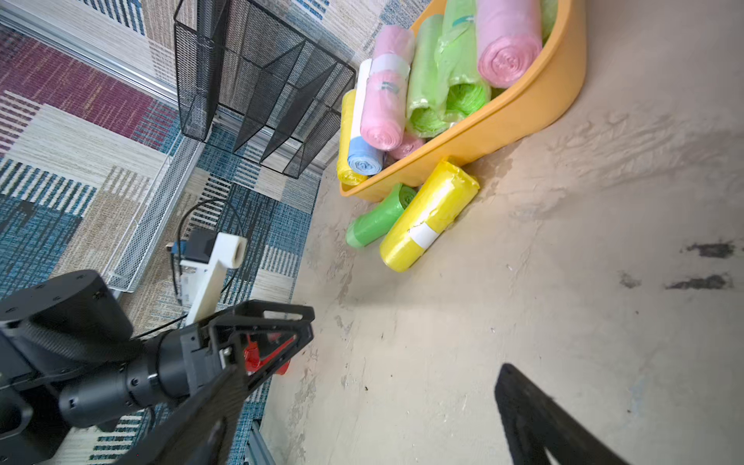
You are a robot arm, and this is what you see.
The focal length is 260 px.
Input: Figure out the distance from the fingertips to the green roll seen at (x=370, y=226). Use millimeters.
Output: about 318 millimeters
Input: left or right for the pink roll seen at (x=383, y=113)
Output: right
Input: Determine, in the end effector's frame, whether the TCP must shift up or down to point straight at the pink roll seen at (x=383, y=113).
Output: up
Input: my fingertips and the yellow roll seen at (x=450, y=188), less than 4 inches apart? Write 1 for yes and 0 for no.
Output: 0
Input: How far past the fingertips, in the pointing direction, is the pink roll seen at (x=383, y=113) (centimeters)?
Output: about 24.6 centimeters
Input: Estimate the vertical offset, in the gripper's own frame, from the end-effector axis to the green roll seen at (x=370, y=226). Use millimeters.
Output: down 89 millimeters
